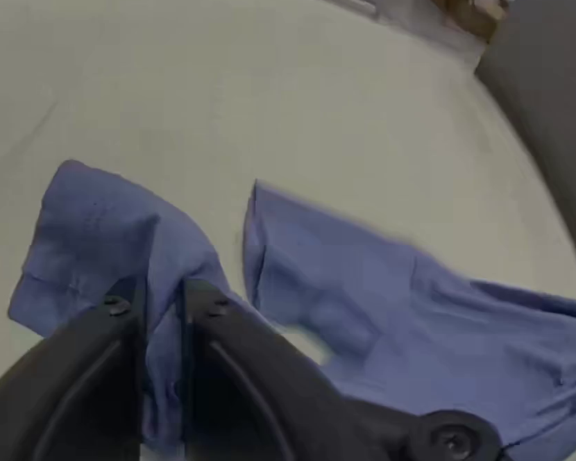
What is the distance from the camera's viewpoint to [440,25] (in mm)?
4008

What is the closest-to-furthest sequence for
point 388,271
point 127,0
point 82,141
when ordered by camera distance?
point 82,141
point 388,271
point 127,0

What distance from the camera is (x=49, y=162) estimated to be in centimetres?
36.1

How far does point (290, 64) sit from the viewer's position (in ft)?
2.30

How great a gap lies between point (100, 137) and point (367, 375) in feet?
1.30

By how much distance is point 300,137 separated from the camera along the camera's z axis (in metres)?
0.58

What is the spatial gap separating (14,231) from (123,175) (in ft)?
0.45

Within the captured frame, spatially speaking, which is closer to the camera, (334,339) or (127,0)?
(334,339)

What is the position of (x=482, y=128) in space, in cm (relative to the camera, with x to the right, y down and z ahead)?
(50.9, -21.7, 93.7)

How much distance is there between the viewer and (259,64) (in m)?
0.66

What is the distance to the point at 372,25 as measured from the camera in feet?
3.55

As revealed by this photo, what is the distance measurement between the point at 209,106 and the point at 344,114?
0.842ft

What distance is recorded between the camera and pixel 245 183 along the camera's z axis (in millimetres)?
478

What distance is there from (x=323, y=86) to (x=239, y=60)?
0.17 meters

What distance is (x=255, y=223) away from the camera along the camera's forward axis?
0.44m

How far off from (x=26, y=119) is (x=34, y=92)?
5.1cm

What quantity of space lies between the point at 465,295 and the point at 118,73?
56.7 centimetres

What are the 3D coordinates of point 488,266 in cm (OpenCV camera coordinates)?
(32.5, 7.5, 61.1)

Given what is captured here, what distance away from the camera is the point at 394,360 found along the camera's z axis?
42.6cm

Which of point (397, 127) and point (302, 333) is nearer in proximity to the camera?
point (302, 333)

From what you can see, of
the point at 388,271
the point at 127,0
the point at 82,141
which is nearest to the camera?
the point at 82,141

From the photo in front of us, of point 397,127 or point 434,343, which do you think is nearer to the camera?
point 434,343

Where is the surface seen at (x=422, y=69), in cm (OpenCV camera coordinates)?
(39.2, -40.9, 101.0)
